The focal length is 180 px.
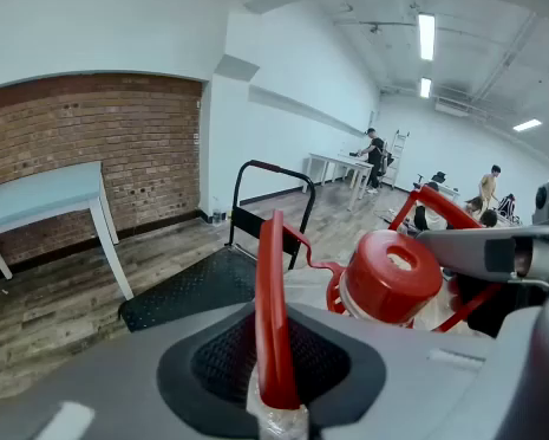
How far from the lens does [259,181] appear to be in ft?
7.97

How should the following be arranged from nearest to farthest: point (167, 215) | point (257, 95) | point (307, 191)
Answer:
point (167, 215), point (257, 95), point (307, 191)

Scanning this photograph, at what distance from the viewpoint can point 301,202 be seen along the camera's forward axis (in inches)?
110.60

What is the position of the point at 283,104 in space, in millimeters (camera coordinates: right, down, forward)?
(144, -1575, 2164)

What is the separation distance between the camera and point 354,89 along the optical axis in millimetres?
3272

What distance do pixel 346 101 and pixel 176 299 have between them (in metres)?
4.27

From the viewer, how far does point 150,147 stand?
4.066 ft

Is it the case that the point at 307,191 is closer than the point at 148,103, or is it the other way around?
the point at 148,103

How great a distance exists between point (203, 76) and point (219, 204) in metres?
1.23

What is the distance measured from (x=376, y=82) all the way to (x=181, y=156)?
19.190 ft

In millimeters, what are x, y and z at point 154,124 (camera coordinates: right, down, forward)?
(-995, -792, 1179)

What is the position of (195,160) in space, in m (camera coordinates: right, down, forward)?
(-0.788, -0.598, 1.620)

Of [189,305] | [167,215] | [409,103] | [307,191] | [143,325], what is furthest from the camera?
[409,103]

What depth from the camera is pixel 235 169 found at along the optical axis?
180.0cm

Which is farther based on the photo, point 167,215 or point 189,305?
point 167,215

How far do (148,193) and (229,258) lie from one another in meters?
1.00

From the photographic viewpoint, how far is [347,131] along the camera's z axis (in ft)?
13.08

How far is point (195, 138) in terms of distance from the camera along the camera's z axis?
1.52 metres

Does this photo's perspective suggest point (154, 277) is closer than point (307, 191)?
Yes

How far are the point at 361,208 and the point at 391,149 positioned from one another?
370.2 centimetres

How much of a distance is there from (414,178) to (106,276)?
709.4 cm

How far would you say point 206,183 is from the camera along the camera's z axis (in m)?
1.67

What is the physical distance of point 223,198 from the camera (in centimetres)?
183.1
